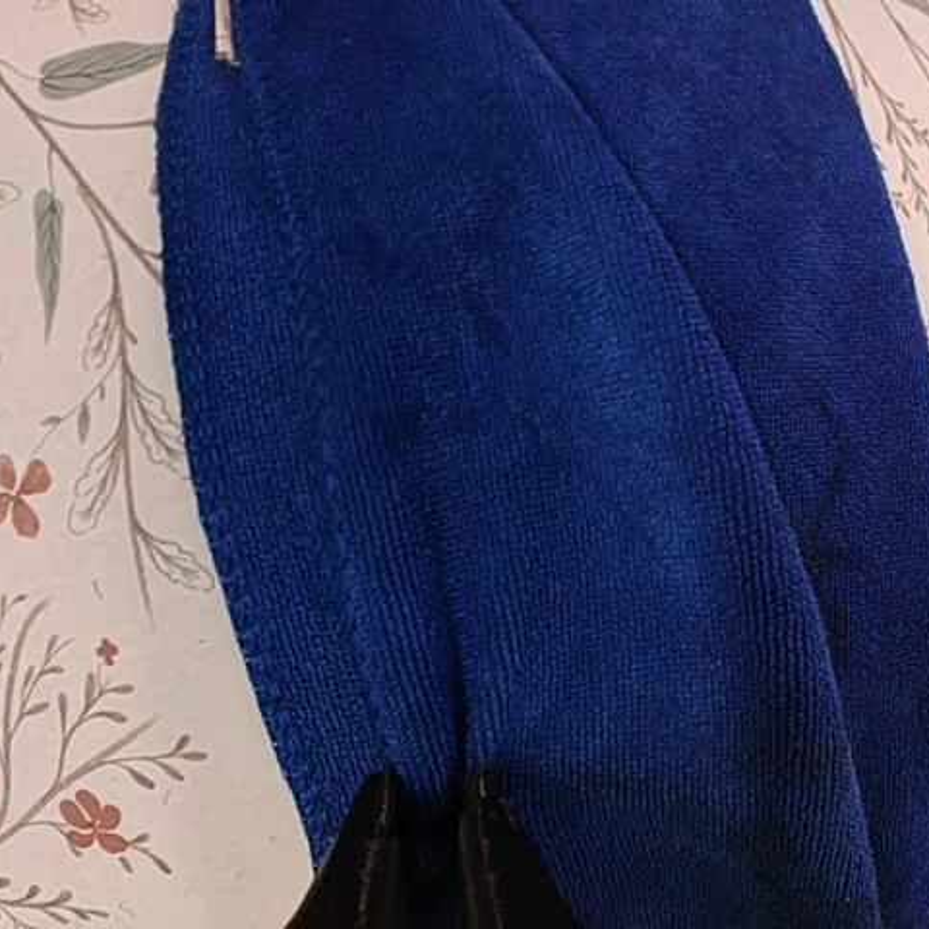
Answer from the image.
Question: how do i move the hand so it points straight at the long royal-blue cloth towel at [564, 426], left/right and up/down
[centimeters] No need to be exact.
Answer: Right 2 cm, up 5 cm.

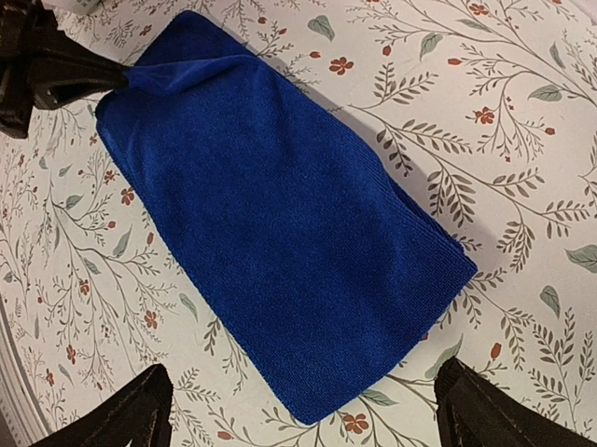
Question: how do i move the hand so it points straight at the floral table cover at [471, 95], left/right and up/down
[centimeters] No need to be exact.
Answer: Right 12 cm, up 9 cm.

